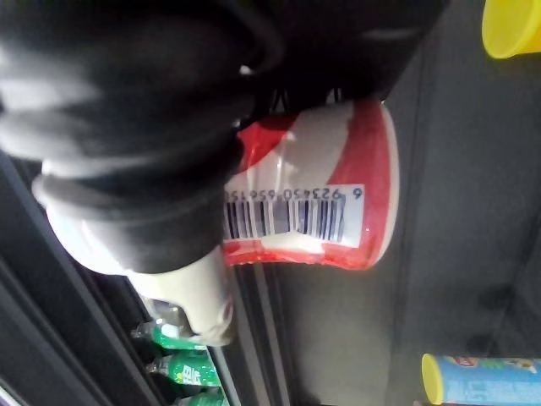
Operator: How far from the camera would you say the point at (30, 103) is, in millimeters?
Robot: About 43 millimeters.
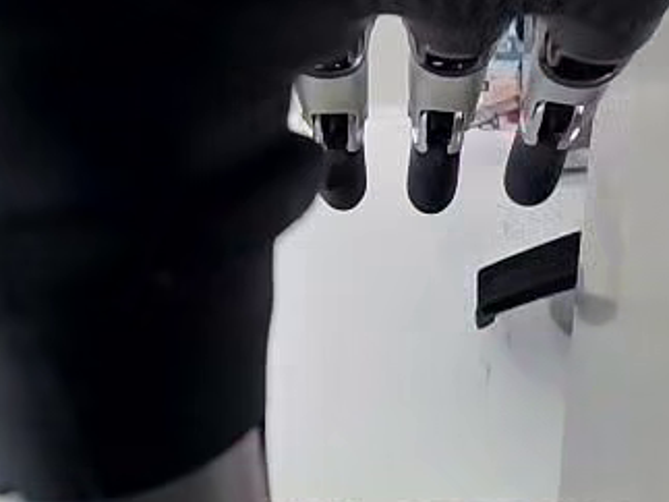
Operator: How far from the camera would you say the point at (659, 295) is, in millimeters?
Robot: About 384 millimeters.
